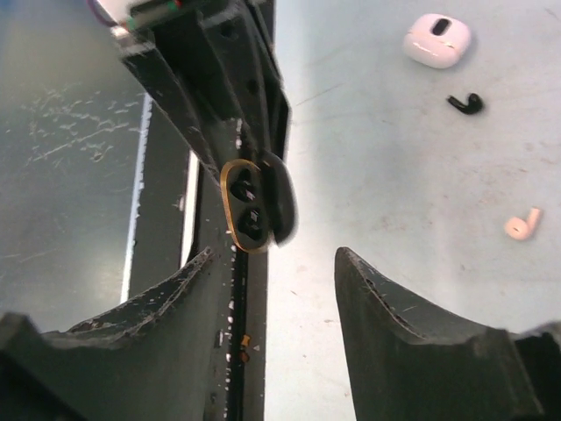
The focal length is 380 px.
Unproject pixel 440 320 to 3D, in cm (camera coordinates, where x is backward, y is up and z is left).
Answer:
(-7.8, -2.3, -3.3)

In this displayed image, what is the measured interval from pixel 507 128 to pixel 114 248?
1.318 feet

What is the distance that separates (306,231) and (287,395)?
14.3cm

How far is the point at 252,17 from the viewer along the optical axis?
194 mm

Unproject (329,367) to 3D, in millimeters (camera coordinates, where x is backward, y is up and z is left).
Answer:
(-315, -131, -41)

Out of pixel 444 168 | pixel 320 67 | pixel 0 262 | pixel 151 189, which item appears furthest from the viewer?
pixel 0 262

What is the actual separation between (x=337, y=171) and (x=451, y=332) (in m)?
0.29

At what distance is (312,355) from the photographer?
0.32 m

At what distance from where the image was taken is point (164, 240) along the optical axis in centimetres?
39.3

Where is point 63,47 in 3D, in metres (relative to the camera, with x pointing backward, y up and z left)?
(-0.530, 0.231, 0.309)

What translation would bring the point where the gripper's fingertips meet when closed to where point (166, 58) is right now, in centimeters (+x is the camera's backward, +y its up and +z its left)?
(-5.0, 9.9, 5.9)

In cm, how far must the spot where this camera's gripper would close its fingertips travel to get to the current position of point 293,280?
20.0

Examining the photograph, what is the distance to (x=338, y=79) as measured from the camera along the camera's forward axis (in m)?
0.38

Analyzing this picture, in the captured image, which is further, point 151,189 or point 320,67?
point 151,189

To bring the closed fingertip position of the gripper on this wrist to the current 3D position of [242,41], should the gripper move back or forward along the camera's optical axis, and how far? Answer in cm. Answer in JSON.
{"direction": "forward", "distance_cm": 3.4}

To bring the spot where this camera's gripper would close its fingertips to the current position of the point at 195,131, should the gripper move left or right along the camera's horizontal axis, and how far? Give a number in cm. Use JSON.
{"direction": "left", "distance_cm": 4.7}

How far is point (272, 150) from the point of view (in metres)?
0.24

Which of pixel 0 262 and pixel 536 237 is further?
pixel 0 262

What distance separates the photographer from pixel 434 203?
0.32 m

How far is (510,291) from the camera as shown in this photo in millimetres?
287

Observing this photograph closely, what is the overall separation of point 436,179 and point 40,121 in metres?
0.50

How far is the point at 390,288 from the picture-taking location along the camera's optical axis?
0.327 ft

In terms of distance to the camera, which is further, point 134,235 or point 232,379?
point 134,235

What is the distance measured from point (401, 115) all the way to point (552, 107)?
0.12 meters

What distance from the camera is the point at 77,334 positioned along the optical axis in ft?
0.22

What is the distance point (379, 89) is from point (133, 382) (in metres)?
0.36

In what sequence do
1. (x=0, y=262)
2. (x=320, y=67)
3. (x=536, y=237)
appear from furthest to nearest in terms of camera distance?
(x=0, y=262)
(x=320, y=67)
(x=536, y=237)
